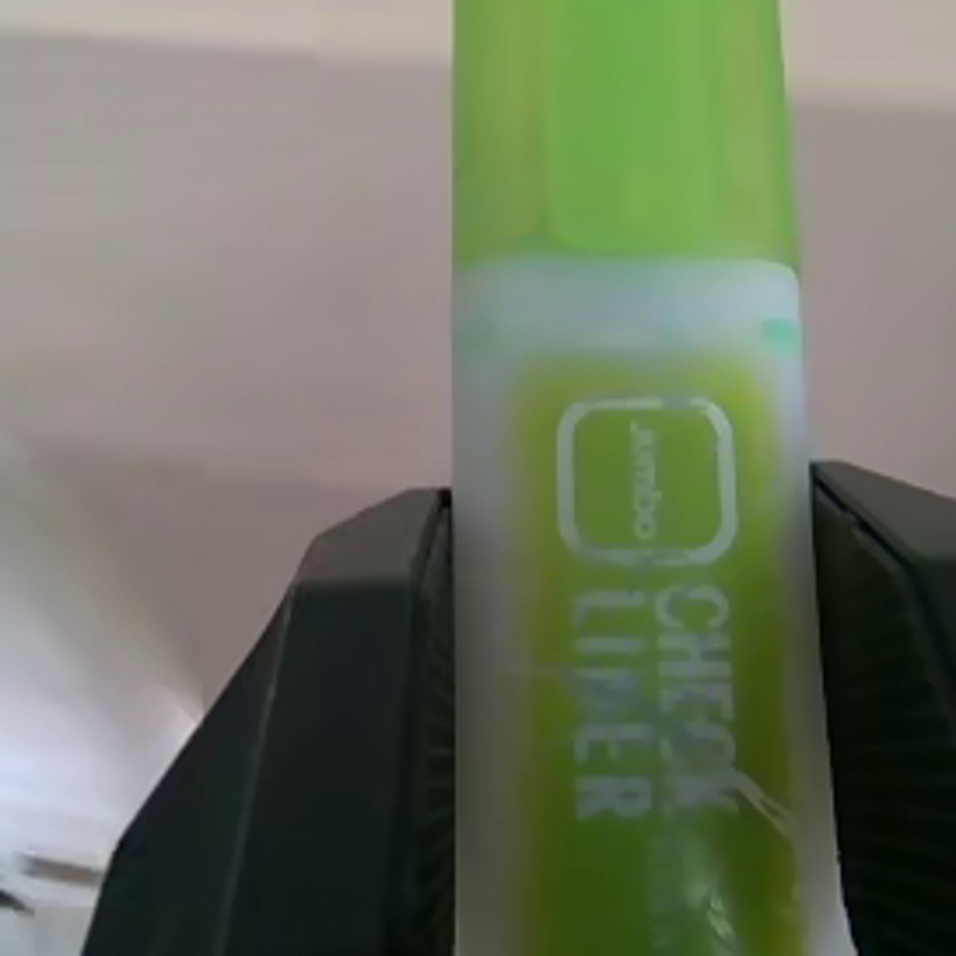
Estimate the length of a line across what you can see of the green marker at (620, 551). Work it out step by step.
Physical size ~ 2.2 cm
Endpoints: (456, 551), (810, 551)
Apparent size = 810 - 456 = 354 px
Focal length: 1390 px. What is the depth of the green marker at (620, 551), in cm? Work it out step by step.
Distance from the camera = focal length * physical size / apparent size = 1390 * 2.2 / 354 = 8.6 cm
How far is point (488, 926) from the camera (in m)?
0.083
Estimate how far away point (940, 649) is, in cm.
6.9
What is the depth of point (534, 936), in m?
0.082
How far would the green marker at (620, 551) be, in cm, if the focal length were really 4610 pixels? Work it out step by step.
Distance from the camera = focal length * physical size / apparent size = 4610 * 2.2 / 354 = 28.6 cm
